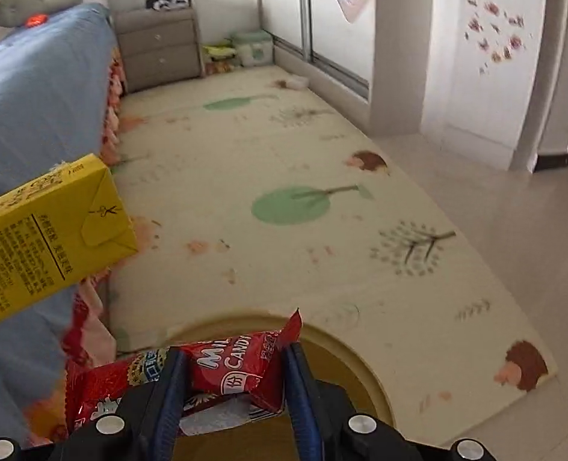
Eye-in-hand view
What distance separates the bin seen at column 354, row 365 from the wrapper seen at column 233, row 371 (inches)?
Approximately 11.1 in.
Would you say the wrapper seen at column 233, row 371 lies more than 2 in from where the camera is? Reply YES or NO.
YES.
Give me the range from the camera to the bin seen at column 354, row 365. In inches, please.
Approximately 14.2 in.
Hey, which is nearer the camera, the point at column 239, row 436 or the point at column 115, row 380?
The point at column 115, row 380.
Now find how far the point at column 440, row 199 is from the point at column 302, row 128. In inches, please.
Approximately 21.9 in.
